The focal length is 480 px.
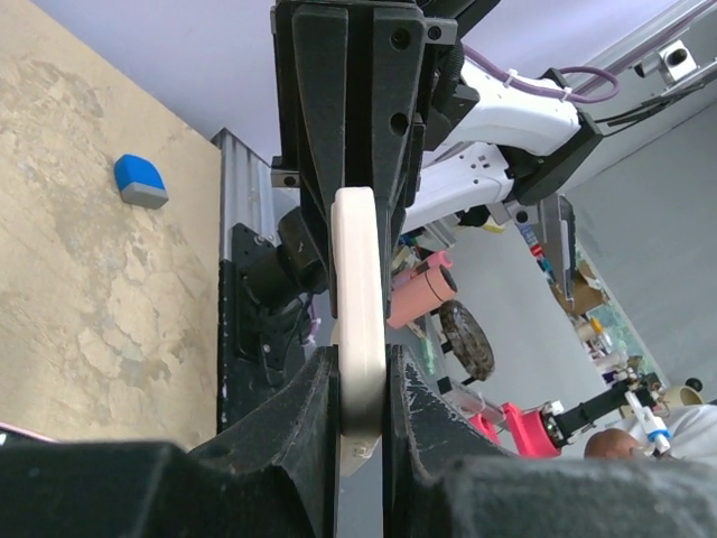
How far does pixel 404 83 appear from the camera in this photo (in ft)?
0.643

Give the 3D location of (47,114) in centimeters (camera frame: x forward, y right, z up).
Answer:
(48.1, -29.7, 14.7)

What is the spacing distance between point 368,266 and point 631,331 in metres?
3.069

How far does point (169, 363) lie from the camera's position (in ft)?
1.438

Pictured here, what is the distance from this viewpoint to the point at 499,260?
3038mm

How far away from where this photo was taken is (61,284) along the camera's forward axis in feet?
1.290

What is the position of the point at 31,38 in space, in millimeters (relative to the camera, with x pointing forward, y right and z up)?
(518, -335, 237)

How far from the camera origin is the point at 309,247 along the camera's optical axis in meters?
0.515

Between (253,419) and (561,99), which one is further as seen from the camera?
(561,99)

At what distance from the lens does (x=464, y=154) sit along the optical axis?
527 millimetres

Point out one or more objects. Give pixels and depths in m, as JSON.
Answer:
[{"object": "cream phone case", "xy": [359, 269], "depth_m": 0.133}]

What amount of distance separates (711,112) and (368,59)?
381.5 cm

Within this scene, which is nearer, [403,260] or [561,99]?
[561,99]

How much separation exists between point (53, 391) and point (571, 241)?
0.679 meters

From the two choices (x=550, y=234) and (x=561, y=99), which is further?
(x=550, y=234)

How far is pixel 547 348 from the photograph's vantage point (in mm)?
2688

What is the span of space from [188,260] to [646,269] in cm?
304.8

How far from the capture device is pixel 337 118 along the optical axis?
0.196m
